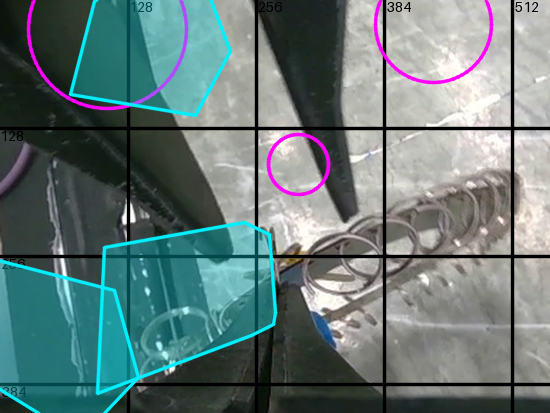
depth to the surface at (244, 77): 40.0 cm
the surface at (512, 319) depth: 28.8 cm
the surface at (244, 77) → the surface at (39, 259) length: 20.2 cm
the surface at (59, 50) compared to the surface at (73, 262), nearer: the surface at (59, 50)
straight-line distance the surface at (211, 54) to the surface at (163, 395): 36.8 cm
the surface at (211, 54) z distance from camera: 41.7 cm
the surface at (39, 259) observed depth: 42.0 cm
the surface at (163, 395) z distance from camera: 7.7 cm
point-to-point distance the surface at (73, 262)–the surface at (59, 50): 33.9 cm
